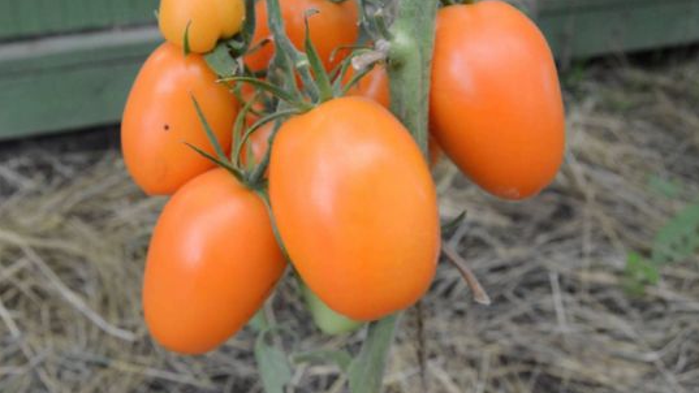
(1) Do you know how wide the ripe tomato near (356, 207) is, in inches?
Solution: 2.0in
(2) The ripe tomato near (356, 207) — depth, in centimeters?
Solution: 41.5cm
